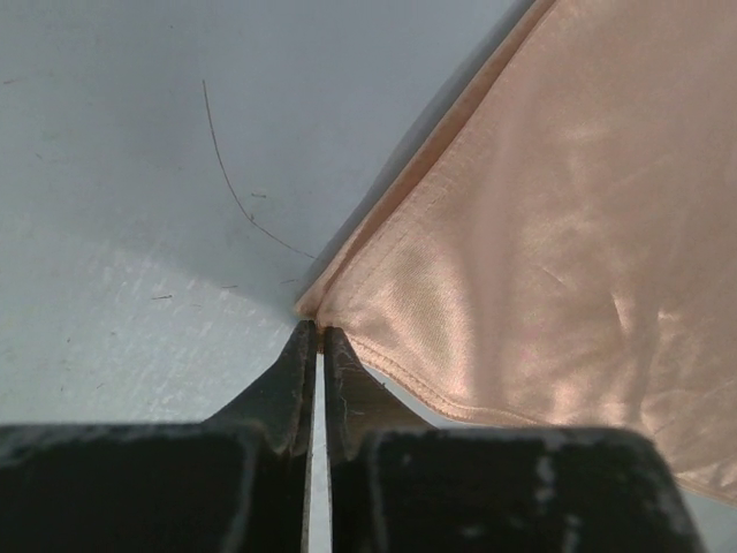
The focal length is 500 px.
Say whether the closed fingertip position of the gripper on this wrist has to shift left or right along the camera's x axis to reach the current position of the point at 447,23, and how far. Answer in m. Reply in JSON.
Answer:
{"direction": "right", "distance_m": 0.031}

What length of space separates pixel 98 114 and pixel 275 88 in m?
0.038

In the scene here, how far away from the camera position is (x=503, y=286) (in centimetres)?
17.0

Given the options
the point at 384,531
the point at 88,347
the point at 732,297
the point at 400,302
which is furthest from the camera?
the point at 732,297

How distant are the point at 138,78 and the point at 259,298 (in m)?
0.066

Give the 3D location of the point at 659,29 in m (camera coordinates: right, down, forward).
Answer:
(0.073, -0.063, 0.131)

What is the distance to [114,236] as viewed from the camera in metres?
0.117

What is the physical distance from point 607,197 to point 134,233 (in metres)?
0.140

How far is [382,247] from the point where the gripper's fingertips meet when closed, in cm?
3.3

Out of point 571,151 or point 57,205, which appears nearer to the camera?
point 57,205

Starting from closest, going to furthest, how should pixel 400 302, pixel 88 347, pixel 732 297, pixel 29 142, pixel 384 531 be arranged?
pixel 384 531
pixel 29 142
pixel 88 347
pixel 400 302
pixel 732 297

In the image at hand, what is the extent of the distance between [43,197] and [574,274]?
16.3cm

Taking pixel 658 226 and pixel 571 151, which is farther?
pixel 658 226

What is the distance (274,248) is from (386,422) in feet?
0.226

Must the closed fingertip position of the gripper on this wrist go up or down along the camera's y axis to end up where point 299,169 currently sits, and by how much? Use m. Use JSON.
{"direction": "up", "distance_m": 0.045}

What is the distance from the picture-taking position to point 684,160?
0.531 feet

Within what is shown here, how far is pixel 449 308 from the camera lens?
0.165m

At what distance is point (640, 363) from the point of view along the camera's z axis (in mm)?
226

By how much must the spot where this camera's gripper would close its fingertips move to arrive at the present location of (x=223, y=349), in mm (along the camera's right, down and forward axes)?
(-31, 4, 0)

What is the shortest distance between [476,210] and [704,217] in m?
0.091

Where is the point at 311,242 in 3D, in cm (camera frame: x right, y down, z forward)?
(-1.6, -0.9, 13.6)

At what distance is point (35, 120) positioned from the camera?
0.318 ft

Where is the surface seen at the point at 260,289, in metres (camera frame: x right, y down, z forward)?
(-0.031, 0.004, 0.140)

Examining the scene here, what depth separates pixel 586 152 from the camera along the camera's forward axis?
0.149 meters

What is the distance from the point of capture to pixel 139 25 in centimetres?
9.4

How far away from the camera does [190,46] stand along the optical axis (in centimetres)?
9.8

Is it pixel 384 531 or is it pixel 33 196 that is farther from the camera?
pixel 33 196
